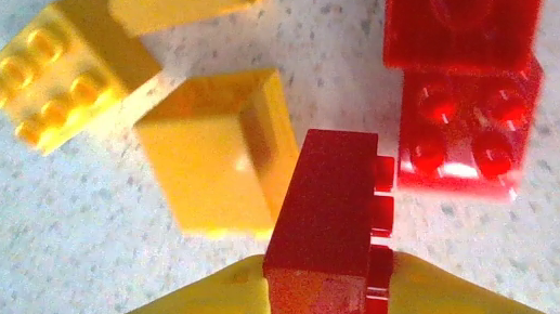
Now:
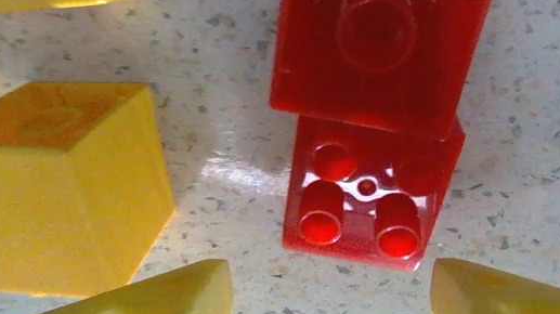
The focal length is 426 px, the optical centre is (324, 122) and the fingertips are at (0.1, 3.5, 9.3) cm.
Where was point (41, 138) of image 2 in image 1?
[214, 109]
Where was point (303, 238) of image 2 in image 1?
[415, 176]
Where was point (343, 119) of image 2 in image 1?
[441, 70]
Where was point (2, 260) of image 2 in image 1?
[192, 205]
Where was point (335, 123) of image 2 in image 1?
[434, 75]
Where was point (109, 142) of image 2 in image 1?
[261, 109]
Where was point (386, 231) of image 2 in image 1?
[484, 158]
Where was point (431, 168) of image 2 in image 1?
[518, 102]
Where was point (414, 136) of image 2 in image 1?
[500, 77]
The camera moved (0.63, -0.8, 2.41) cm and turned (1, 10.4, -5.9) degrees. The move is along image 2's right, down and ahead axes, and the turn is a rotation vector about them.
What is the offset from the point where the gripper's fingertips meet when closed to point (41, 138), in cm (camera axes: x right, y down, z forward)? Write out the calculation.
In image 1: (214, 109)
Lens distortion: small
Without the rotation = (214, 109) rotated by (-1, -10.4, 5.9) degrees = (128, 100)
Shift in x = 128 - 41 = 87 px
Pixels from centre = 128 - 324 = -196 px
Depth = (focal length × move right - pixels from centre × move ahead) / shift = (426 × 0.63 - (-196) × 2.41) / 87 = (268.38 - (-472.36)) / 87 = 740.74 / 87 = 8.5 cm
Right of the camera = (x - centre x) × depth / focal length = (41 - 324) × 8.5 / 426 = -5.6 cm
Down from the camera = (y - centre y) × depth / focal length = (138 - 122) × 8.5 / 426 = 0.3 cm
From the fingertips = (right, down, depth) - fingertips = (-5.6, 0.3, 8.5) - (0.1, 3.5, 9.3) = (-5.7, -3.2, -0.8) cm
Is that point where the fingertips would close? no
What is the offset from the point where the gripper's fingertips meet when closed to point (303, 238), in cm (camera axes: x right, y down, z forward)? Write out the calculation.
In image 1: (415, 176)
Lens distortion: small
Without the rotation = (415, 176) rotated by (-1, -10.4, 5.9) degrees = (330, 187)
Shift in y = 187 - 238 = -51 px
Pixels from centre = 187 - 122 = 65 px
Depth = (focal length × move down - pixels from centre × move ahead) / shift = (426 × (-0.8) - 65 × 2.41) / (-51) = (-340.8 - 156.65) / (-51) = -497.45 / (-51) = 9.8 cm
Right of the camera = (x - centre x) × depth / focal length = (303 - 324) × 9.8 / 426 = -0.5 cm
Down from the camera = (y - centre y) × depth / focal length = (238 - 122) × 9.8 / 426 = 2.7 cm
From the fingertips = (right, down, depth) - fingertips = (-0.5, 2.7, 9.8) - (0.1, 3.5, 9.3) = (-0.6, -0.8, 0.5) cm
Is that point where the fingertips would close? maybe
